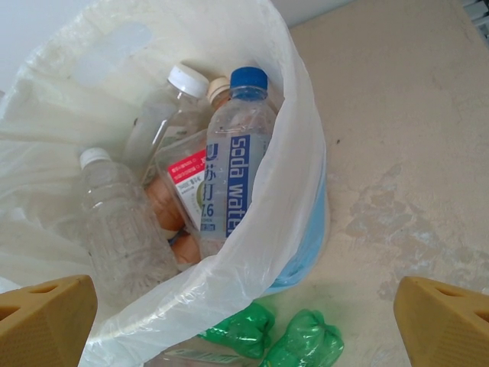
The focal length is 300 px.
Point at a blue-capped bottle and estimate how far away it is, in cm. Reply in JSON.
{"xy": [233, 172], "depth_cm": 21.9}
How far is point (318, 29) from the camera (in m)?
0.523
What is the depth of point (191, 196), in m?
0.271
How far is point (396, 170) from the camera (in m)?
0.401
